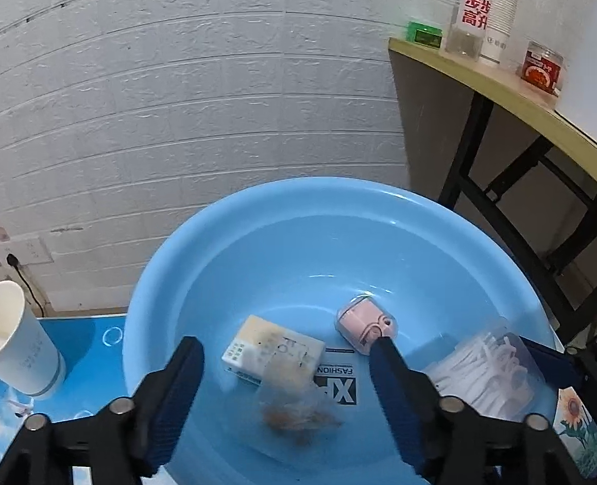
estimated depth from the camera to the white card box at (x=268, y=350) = 21 centimetres
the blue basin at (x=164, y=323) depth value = 16 centimetres
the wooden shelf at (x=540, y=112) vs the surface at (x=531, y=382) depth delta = 10 centimetres
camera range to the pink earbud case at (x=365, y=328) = 23 centimetres
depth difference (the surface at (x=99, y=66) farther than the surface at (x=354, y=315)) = 16 centimetres
